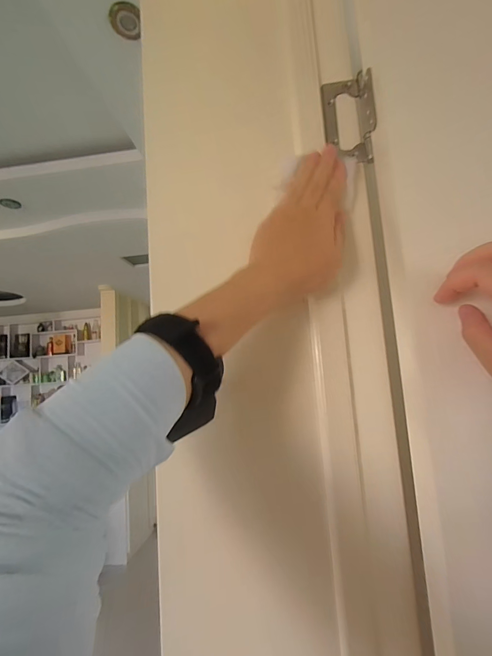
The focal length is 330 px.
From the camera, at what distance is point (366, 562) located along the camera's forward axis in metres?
0.304

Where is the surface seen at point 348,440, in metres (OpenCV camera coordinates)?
(0.099, 0.109, 0.320)

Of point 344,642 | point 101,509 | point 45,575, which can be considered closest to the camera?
point 45,575

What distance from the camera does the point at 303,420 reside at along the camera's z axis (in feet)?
1.110

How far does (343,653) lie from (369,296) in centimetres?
33.1

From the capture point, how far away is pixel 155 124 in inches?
14.95

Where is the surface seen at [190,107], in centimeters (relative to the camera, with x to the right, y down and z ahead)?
(-6.5, -25.9, 38.9)

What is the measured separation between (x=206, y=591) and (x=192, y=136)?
484mm

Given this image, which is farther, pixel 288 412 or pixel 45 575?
pixel 288 412

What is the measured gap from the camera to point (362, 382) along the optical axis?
1.087ft

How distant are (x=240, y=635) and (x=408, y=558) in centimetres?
18.2

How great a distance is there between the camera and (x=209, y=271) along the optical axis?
346mm

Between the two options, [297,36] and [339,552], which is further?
[297,36]

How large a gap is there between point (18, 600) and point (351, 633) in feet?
0.974

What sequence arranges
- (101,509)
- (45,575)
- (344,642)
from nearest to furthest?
1. (45,575)
2. (101,509)
3. (344,642)

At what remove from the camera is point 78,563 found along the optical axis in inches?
6.19

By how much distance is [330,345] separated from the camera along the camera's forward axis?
0.332 meters

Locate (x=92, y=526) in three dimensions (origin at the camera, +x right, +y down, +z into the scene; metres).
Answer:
(-0.079, 0.102, 0.170)

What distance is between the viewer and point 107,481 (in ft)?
0.595

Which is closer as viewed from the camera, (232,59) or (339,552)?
(339,552)

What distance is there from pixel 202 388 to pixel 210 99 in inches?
13.66

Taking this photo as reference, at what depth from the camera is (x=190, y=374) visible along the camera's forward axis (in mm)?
229

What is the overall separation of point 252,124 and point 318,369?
0.934ft
